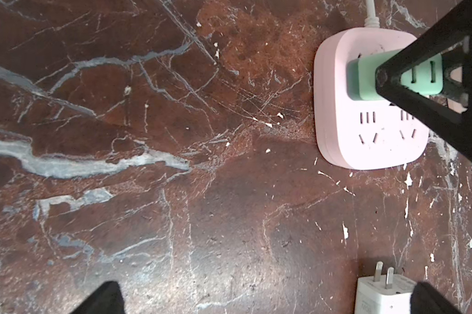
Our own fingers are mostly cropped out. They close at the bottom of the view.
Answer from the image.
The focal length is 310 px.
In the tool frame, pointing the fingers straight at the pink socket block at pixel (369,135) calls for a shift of 2.9 in to the right and 0.8 in down.
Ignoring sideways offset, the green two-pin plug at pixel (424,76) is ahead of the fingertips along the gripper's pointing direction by 4.7 in.
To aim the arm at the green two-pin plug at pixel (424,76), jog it 3.8 in to the right and 1.1 in up.
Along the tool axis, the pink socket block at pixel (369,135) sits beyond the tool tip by 5.4 in.
